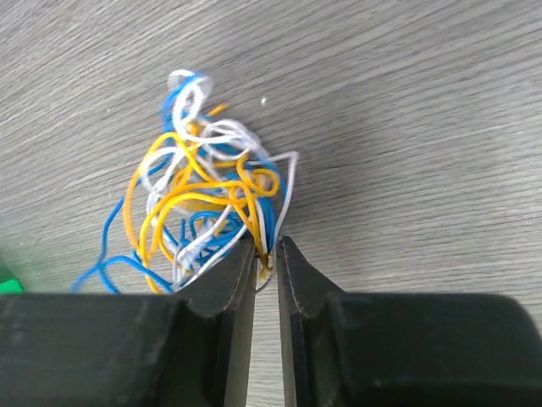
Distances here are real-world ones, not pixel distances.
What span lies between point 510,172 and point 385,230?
50 mm

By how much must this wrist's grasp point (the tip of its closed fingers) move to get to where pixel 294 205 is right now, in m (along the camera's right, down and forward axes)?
(0.013, -0.017, 0.005)

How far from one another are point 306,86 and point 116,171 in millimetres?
119

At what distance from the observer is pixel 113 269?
212mm

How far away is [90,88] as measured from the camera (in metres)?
0.181

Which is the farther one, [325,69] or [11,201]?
[11,201]

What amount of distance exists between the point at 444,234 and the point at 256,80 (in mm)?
102

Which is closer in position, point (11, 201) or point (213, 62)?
point (213, 62)

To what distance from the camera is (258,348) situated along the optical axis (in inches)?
7.28

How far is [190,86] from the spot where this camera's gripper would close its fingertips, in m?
0.079

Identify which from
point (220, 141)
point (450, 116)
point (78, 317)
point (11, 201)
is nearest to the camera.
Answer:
point (78, 317)

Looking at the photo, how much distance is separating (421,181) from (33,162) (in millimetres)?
231

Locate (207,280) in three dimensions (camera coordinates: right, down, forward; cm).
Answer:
(-1.8, 2.1, 9.2)

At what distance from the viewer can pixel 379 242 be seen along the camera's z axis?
14.4cm

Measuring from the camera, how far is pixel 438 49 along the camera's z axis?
0.387 feet

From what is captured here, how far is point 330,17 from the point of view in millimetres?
128

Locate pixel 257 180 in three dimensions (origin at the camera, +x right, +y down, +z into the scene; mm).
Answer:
(-7, -10, 146)

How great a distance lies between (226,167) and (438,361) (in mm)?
131

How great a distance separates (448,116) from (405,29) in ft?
0.117

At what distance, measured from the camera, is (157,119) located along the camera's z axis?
0.170 meters

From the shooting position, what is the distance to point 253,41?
14.2 cm

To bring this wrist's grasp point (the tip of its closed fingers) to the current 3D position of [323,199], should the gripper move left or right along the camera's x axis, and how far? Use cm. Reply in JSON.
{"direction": "right", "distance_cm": 2.5}

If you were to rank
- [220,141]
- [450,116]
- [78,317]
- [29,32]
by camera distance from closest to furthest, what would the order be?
[78,317] < [450,116] < [220,141] < [29,32]

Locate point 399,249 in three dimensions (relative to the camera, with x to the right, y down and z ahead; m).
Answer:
(0.054, 0.020, 0.142)

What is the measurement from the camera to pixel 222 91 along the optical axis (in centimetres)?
15.3

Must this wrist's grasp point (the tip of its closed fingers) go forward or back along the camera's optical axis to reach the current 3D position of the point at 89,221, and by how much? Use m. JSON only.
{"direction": "forward", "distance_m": 0.059}

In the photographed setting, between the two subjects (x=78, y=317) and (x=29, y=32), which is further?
(x=29, y=32)
